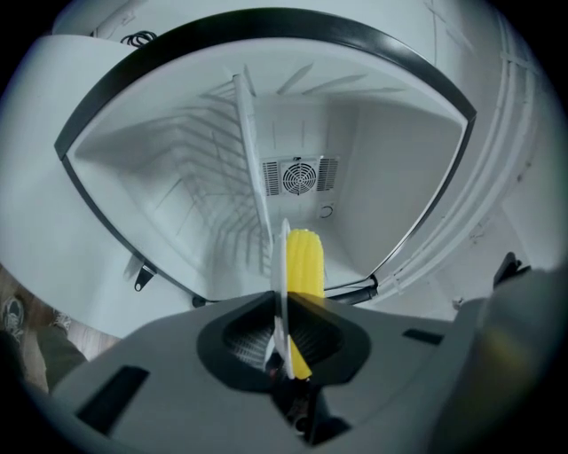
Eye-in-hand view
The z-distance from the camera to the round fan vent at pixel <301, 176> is 30.5 cm.
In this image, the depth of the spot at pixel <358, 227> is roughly 31.1 cm.
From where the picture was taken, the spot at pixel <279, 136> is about 24.0 cm away.
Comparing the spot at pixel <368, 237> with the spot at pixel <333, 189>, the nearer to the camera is the spot at pixel <368, 237>.
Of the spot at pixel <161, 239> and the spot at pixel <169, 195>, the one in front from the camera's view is the spot at pixel <161, 239>.
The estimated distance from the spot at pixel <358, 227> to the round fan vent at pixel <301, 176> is 19.1 cm.
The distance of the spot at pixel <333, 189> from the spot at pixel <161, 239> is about 39.3 cm.
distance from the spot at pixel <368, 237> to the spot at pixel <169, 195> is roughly 41.7 cm
